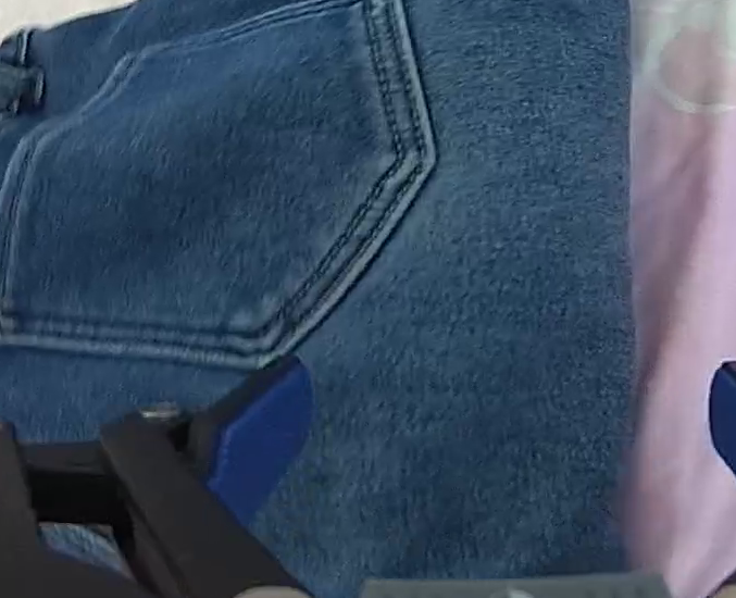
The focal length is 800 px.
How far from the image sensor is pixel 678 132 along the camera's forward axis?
22.2cm

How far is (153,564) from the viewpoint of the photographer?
0.079 metres

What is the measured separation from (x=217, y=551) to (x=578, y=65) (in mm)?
181

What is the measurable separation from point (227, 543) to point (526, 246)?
136 millimetres

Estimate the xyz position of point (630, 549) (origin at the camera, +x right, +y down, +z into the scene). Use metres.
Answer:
(0.060, 0.062, 0.181)

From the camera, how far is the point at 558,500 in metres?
0.179

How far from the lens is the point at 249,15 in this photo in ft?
0.848

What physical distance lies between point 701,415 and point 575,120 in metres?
0.084

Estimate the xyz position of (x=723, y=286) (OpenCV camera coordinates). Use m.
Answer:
(0.091, -0.002, 0.197)

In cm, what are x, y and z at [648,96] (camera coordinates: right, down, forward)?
(8.6, -6.2, 23.4)

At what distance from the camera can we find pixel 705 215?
0.681 feet

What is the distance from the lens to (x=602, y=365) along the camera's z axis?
18.6 centimetres

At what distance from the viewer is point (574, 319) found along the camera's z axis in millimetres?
188

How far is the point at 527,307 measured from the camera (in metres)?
0.189

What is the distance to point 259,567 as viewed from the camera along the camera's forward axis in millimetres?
70
